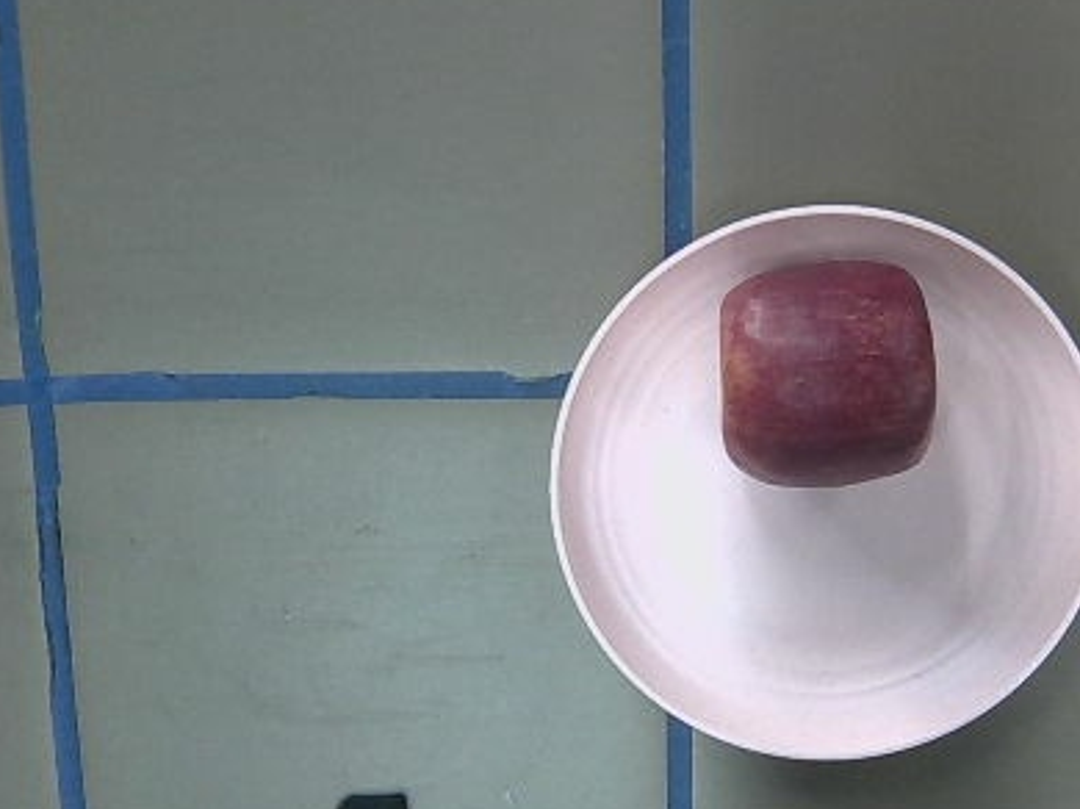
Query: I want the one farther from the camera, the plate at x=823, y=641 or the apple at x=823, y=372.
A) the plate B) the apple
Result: A
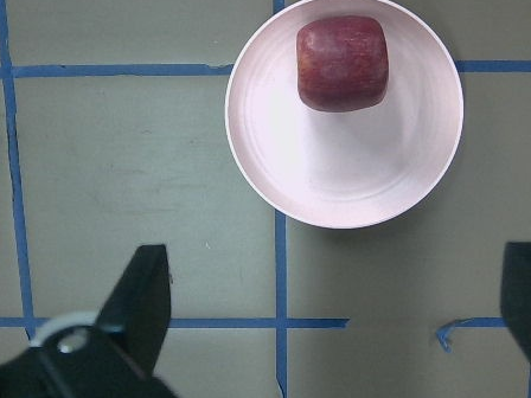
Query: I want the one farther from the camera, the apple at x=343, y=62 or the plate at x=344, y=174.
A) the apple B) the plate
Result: B
